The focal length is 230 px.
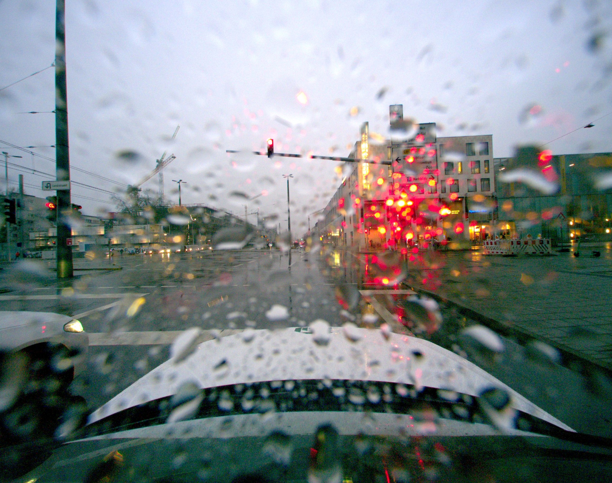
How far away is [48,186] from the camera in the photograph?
9.99 meters

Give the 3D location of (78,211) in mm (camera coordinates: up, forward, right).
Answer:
(1311, 10536, -10645)

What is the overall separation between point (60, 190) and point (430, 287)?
50.3 ft

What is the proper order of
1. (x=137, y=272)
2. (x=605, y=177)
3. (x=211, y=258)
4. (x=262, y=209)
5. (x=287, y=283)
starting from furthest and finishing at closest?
(x=605, y=177) → (x=211, y=258) → (x=262, y=209) → (x=137, y=272) → (x=287, y=283)

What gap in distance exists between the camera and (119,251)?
173 feet

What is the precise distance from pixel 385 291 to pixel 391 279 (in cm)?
215

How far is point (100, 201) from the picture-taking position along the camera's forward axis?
10868 millimetres

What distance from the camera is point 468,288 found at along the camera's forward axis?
6373mm

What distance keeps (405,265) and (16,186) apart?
17.8 meters

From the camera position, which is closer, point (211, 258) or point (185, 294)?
point (185, 294)

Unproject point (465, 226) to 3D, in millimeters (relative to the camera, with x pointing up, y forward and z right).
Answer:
(2699, 44497, 30246)

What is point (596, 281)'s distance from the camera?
21.4 ft

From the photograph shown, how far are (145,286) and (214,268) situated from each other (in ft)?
15.6

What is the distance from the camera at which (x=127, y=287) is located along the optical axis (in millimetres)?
7834

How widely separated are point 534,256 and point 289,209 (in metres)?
37.0

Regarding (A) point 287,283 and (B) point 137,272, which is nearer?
(A) point 287,283

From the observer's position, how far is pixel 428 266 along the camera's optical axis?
1125cm

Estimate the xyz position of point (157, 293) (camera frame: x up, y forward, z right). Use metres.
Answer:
(-1.57, 6.92, -4.60)

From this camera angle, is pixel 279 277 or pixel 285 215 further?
pixel 285 215

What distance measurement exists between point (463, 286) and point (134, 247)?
79.3 meters

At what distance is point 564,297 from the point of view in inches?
198

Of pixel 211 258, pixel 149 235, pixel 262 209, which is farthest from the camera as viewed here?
pixel 149 235

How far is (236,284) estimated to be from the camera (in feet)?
26.3
